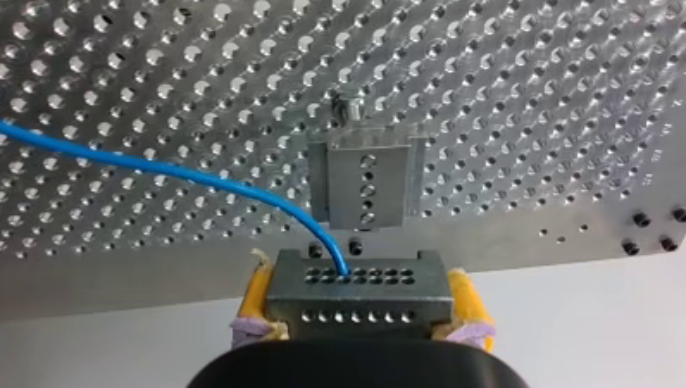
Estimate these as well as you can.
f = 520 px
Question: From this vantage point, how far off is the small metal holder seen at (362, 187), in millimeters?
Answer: That's 199 mm.

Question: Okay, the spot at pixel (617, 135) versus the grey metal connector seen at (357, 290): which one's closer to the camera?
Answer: The grey metal connector seen at (357, 290).

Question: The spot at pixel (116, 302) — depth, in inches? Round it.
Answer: Looks like 16 in.

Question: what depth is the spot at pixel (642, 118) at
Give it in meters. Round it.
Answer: Somewhere near 0.33 m.

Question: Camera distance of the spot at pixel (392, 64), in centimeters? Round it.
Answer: The spot at pixel (392, 64) sits about 29 cm away.

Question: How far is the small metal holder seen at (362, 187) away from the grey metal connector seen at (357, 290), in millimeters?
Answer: My estimate is 88 mm.

